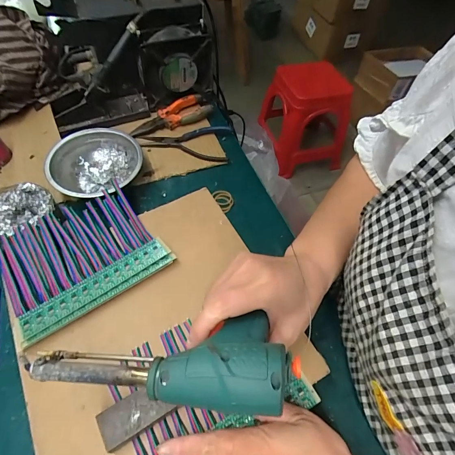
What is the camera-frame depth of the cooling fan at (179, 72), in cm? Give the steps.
Edges: (167, 26), (167, 104)
Real size parallel to the image plane: about 12.9 cm
Size in the image = 104 - 26 = 78 px
Focal length: about 320 px
Distance from the camera = focal length * real size / size in the image = 320 * 12.9 / 78 = 52.9 cm
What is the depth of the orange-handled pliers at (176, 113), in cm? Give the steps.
Edges: (130, 133), (213, 105)
Real size parallel to the image plane: about 14.8 cm
Size in the image = sqrt((213 - 130)^2 + (133 - 105)^2) = 88 px
Distance from the camera = focal length * real size / size in the image = 320 * 14.8 / 88 = 53.8 cm
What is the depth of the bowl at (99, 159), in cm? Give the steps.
Edges: (44, 162), (143, 162)
Real size parallel to the image plane: about 14.0 cm
Size in the image = 143 - 44 = 99 px
Distance from the camera = focal length * real size / size in the image = 320 * 14.0 / 99 = 45.3 cm
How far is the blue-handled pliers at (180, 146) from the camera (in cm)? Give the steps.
Edges: (137, 137), (231, 130)
Real size parallel to the image plane: about 15.3 cm
Size in the image = sqrt((231 - 137)^2 + (137 - 130)^2) = 94 px
Distance from the camera = focal length * real size / size in the image = 320 * 15.3 / 94 = 52.1 cm
